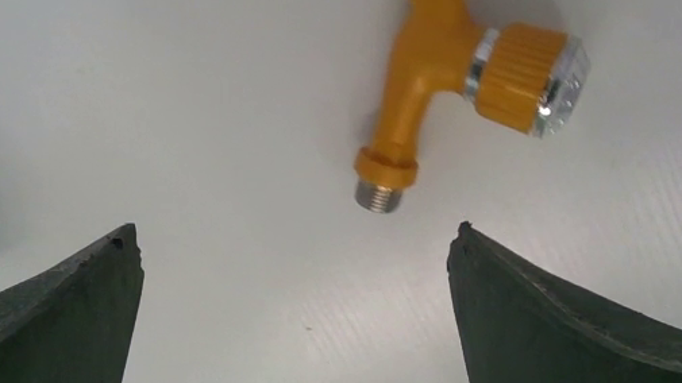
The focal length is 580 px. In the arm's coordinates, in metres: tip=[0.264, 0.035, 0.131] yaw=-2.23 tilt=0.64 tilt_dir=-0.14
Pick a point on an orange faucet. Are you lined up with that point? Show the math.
Orange faucet: pixel (513, 68)
Spot straight below the gripper: (383, 132)
Offset right in the image: about 0.048 m
Offset up in the image: about 0.032 m
Image right, in the arm's axes = (cos(yaw), sin(yaw)) = (cos(-2.23), sin(-2.23)) = (-0.612, -0.790)
Image up, in the arm's axes = (-sin(yaw), cos(yaw)) = (0.790, -0.612)
Move = offset right * image right + offset up * image up = 0.048 * (-0.612, -0.790) + 0.032 * (0.790, -0.612) = (-0.004, -0.058) m
Target = tip + move = (0.264, 0.035) + (-0.004, -0.058) = (0.260, -0.023) m
Length of the move = sqrt((-0.004)^2 + (-0.058)^2) = 0.058 m
Lined up (within 0.02 m)? 0.058 >= 0.02, so no
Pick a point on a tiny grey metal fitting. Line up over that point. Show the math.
Tiny grey metal fitting: pixel (378, 197)
Spot straight below the gripper: (383, 132)
Offset right in the image: about 0.000 m
Offset up in the image: about -0.028 m
Image right, in the arm's axes = (cos(yaw), sin(yaw)) = (cos(-2.23), sin(-2.23)) = (-0.612, -0.790)
Image up, in the arm's axes = (-sin(yaw), cos(yaw)) = (0.790, -0.612)
Move = offset right * image right + offset up * image up = 0.000 * (-0.612, -0.790) + (-0.028) * (0.790, -0.612) = (-0.022, 0.017) m
Target = tip + move = (0.264, 0.035) + (-0.022, 0.017) = (0.242, 0.052) m
Length of the move = sqrt((-0.022)^2 + 0.017^2) = 0.028 m
Lined up before the move (within 0.02 m)? 0.028 >= 0.02, so no
